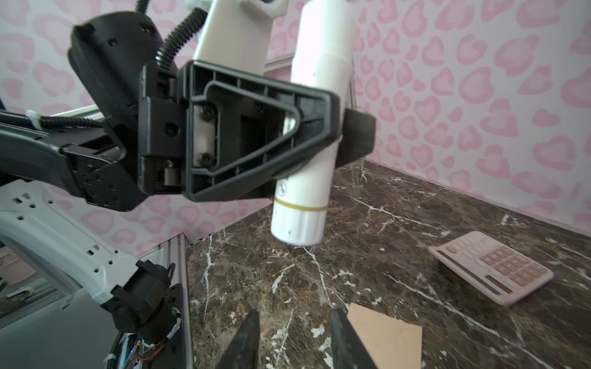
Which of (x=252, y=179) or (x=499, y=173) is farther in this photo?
(x=499, y=173)

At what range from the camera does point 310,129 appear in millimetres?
73

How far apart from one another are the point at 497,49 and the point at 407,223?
1.267ft

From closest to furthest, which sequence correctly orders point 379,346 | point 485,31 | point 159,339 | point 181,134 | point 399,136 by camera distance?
point 181,134
point 379,346
point 159,339
point 485,31
point 399,136

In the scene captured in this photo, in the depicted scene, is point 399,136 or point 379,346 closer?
point 379,346

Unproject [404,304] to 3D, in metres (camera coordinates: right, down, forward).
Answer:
(0.191, 0.194, 0.358)

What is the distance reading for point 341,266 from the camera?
44.9 cm

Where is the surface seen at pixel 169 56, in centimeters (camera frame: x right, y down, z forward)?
(-8.9, -8.6, 14.7)

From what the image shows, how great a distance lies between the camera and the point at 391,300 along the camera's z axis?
1.203 ft

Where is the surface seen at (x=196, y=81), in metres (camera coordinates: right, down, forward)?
(-0.048, -0.048, 0.102)

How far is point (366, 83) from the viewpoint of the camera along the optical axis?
73.7 cm

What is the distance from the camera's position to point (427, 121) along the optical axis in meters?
0.60

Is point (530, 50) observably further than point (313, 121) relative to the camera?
Yes

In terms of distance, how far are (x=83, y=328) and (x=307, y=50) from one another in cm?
70.4

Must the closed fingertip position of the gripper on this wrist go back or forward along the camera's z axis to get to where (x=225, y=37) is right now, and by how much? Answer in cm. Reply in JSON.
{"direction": "forward", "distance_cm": 3.3}

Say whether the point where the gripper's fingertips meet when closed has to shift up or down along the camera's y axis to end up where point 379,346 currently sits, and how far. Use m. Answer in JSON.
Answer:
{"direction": "down", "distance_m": 0.179}

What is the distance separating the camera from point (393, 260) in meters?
0.43

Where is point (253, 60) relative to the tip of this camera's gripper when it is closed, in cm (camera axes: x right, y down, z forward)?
(-2.7, -13.2, 5.1)

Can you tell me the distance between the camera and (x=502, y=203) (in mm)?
509

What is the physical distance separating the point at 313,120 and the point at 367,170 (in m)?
0.73

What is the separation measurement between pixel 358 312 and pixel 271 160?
37.6 cm

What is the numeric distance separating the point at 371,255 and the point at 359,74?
1.975 ft

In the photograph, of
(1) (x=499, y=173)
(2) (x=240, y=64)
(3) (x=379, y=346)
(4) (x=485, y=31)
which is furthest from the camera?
(1) (x=499, y=173)

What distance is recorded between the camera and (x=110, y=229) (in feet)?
1.93

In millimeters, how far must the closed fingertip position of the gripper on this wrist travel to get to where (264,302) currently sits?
375

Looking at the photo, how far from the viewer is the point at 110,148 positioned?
20.0cm

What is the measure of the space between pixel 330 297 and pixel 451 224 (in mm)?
321
